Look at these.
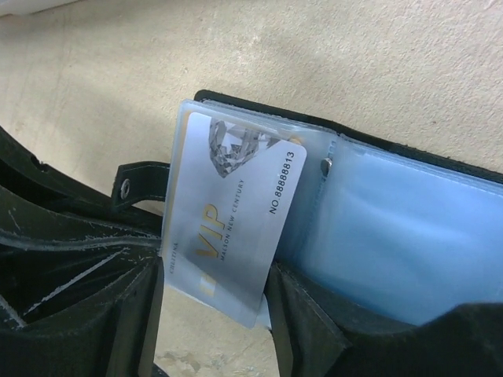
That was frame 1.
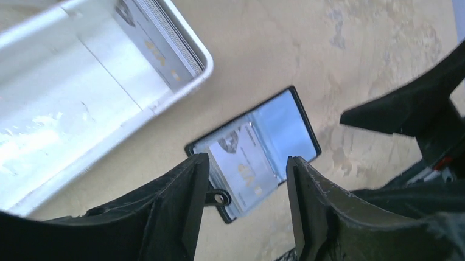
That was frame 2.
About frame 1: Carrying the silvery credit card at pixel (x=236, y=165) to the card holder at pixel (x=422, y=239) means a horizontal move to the right in the frame.
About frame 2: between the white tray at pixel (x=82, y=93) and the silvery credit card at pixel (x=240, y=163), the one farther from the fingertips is the white tray.
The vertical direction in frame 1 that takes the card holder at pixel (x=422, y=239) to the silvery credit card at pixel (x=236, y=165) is up.
